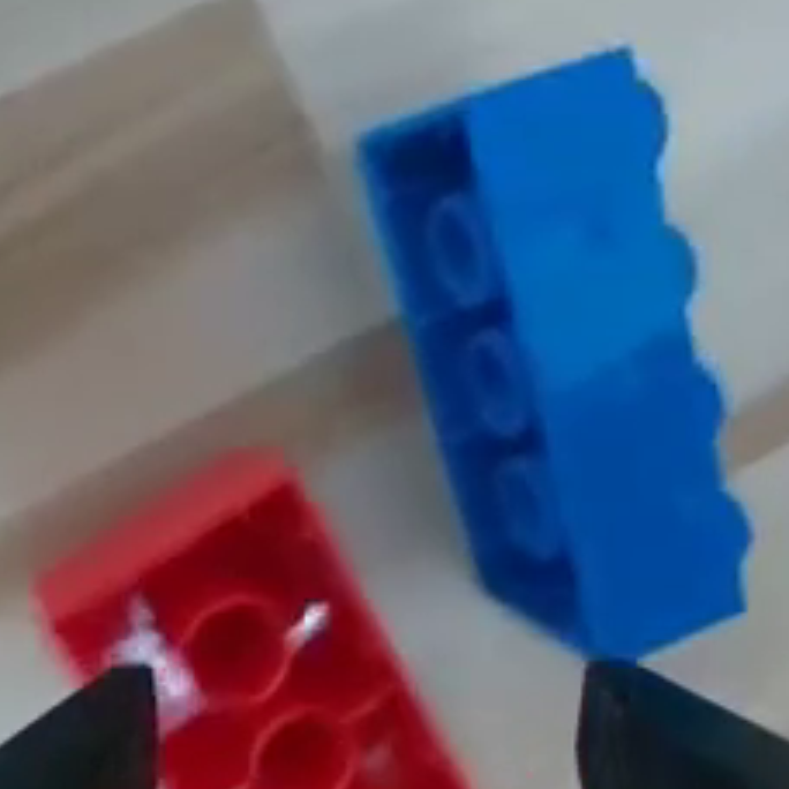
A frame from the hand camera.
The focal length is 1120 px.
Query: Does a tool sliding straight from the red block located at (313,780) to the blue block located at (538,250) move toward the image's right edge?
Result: yes
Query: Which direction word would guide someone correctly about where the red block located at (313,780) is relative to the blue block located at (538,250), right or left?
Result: left
